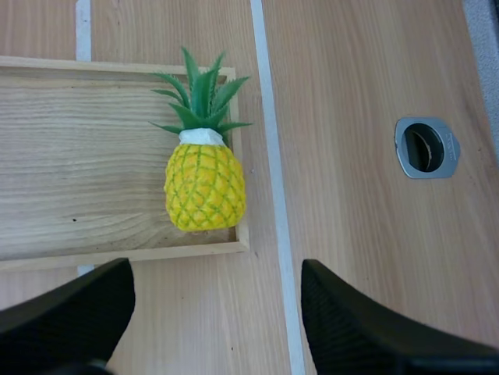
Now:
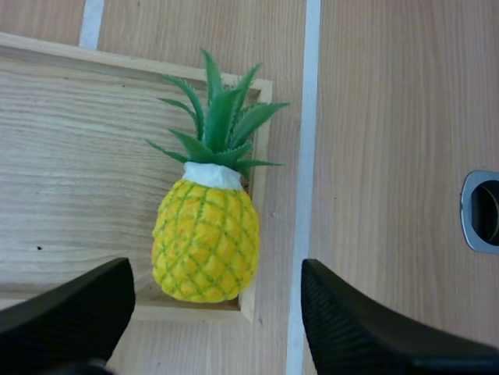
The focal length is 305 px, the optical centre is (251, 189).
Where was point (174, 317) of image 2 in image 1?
[189, 253]
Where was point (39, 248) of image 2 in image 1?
[74, 220]
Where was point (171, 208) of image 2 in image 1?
[177, 164]
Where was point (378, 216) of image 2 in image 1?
[334, 162]
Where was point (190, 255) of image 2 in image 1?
[197, 192]
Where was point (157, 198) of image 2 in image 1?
[160, 169]
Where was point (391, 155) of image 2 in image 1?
[335, 114]
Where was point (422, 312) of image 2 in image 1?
[379, 230]
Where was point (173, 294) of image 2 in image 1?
[188, 226]
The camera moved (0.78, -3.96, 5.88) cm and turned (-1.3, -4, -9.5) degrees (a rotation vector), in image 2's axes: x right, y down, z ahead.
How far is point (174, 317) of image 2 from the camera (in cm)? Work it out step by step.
In image 1: (189, 253)
Lens distortion: small
Without the rotation = (189, 253) rotated by (1.3, 4, 9.5) degrees = (202, 236)
Disparity in y = 236 - 317 = -81 px
Pixels from centre = 236 - 189 = 47 px
Depth = (focal length * move down - pixels from centre * move ahead) / disparity = (305 * (-3.96) - 47 * 5.88) / (-81) = (-1207.8 - 276.36) / (-81) = -1484.16 / (-81) = 18.3 cm
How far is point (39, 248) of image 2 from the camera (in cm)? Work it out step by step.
In image 1: (74, 220)
Lens distortion: small
Without the rotation = (74, 220) rotated by (1.3, 4, 9.5) degrees = (99, 185)
Disparity in y = 185 - 248 = -63 px
Pixels from centre = 185 - 189 = -4 px
Depth = (focal length * move down - pixels from centre * move ahead) / disparity = (305 * (-3.96) - (-4) * 5.88) / (-63) = (-1207.8 - (-23.52)) / (-63) = -1184.28 / (-63) = 18.8 cm
